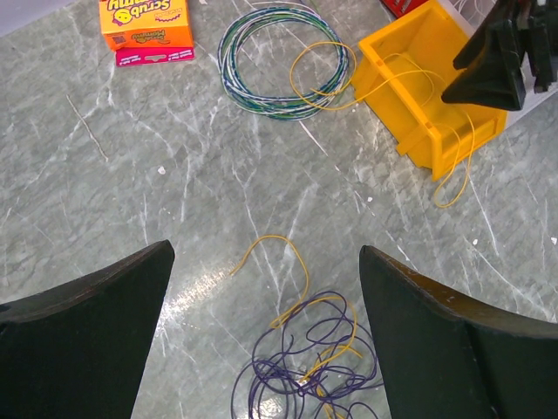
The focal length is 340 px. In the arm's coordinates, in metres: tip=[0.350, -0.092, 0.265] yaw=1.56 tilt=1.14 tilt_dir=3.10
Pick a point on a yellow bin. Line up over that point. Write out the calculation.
Yellow bin: at (425, 39)
Going straight down, the gripper lands at: (259, 283)
Offset right in the picture: about 0.206 m
Offset up in the picture: about 0.309 m
Picture right, in the arm's axes = (cos(yaw), sin(yaw)) = (cos(1.56), sin(1.56)) = (0.011, 1.000)
Picture up, in the arm's axes = (-sin(yaw), cos(yaw)) = (-1.000, 0.011)
Move = offset right * picture right + offset up * picture up = 0.206 * (0.011, 1.000) + 0.309 * (-1.000, 0.011) = (-0.307, 0.209) m
Target = tip + move = (0.350, -0.092) + (-0.307, 0.209) = (0.043, 0.117) m
Distance to move = sqrt((-0.307)^2 + 0.209^2) = 0.371 m
Lined up to begin with (within 0.02 m)? 0.371 >= 0.02, so no
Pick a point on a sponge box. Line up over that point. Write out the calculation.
Sponge box: at (132, 24)
Going straight down, the gripper lands at: (259, 283)
Offset right in the picture: about -0.162 m
Offset up in the picture: about 0.301 m
Picture right, in the arm's axes = (cos(yaw), sin(yaw)) = (cos(1.56), sin(1.56)) = (0.011, 1.000)
Picture up, in the arm's axes = (-sin(yaw), cos(yaw)) = (-1.000, 0.011)
Move = offset right * picture right + offset up * picture up = -0.162 * (0.011, 1.000) + 0.301 * (-1.000, 0.011) = (-0.303, -0.159) m
Target = tip + move = (0.350, -0.092) + (-0.303, -0.159) = (0.047, -0.251) m
Distance to move = sqrt((-0.303)^2 + (-0.159)^2) = 0.342 m
Lined up to begin with (within 0.02 m)? 0.342 >= 0.02, so no
